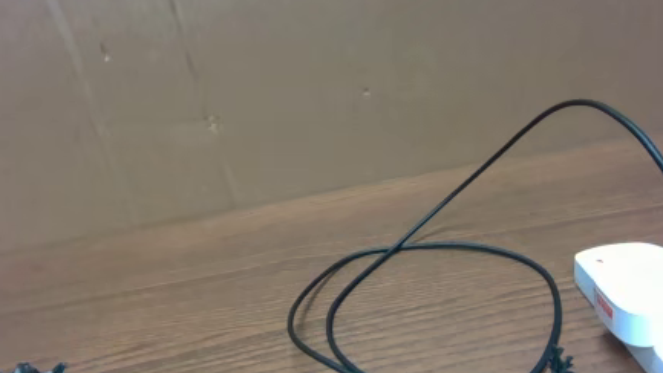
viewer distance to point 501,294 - 15 in
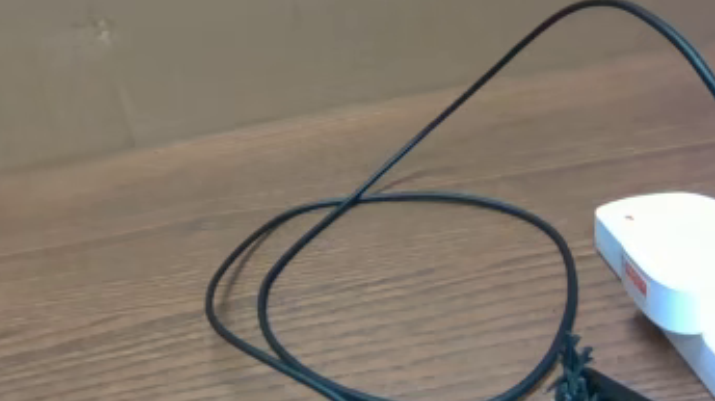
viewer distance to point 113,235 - 19 in
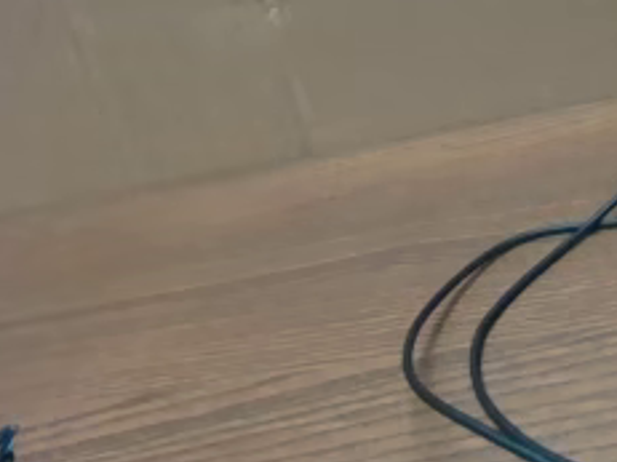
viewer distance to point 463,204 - 21 in
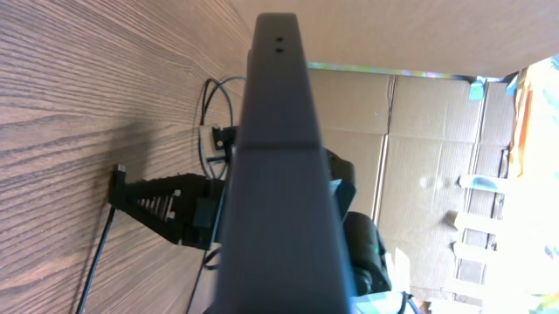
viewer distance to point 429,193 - 40 in
